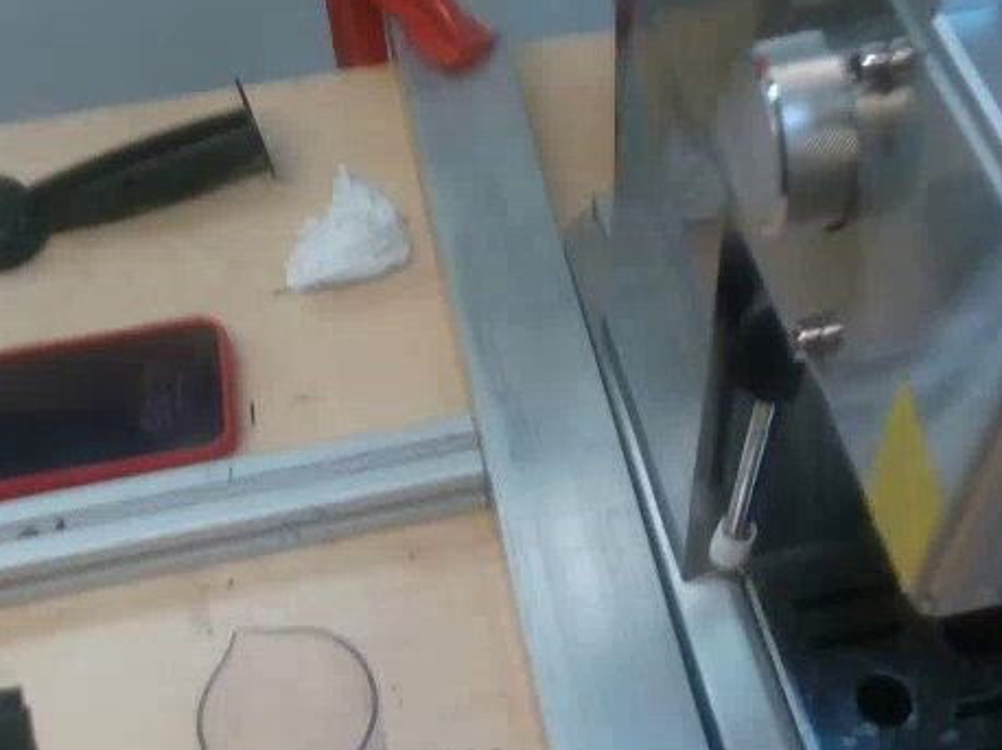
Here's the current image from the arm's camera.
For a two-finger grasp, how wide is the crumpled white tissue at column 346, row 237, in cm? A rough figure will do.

4 cm

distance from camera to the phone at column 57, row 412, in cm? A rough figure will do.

57 cm

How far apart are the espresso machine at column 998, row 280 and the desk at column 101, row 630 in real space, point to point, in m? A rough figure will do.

0.41 m

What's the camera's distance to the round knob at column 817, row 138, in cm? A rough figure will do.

25 cm

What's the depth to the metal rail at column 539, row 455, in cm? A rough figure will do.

50 cm

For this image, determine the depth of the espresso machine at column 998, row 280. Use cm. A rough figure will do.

21 cm

